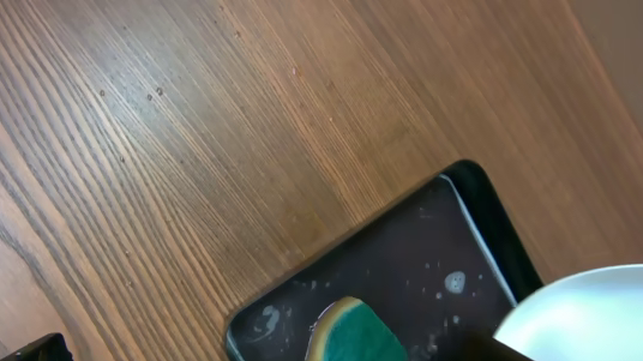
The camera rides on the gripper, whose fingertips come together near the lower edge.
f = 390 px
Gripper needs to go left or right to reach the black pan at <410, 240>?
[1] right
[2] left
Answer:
1
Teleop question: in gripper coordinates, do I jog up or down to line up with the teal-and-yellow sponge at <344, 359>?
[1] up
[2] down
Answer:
2
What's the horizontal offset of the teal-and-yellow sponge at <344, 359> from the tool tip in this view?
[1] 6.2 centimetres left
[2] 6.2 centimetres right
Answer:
2
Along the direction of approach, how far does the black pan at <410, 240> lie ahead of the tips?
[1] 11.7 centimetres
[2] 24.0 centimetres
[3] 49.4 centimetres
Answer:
2
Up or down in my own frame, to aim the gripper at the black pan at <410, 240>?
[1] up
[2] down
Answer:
2
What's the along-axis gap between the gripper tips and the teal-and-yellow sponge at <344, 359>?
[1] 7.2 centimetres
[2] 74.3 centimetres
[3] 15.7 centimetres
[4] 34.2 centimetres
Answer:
3
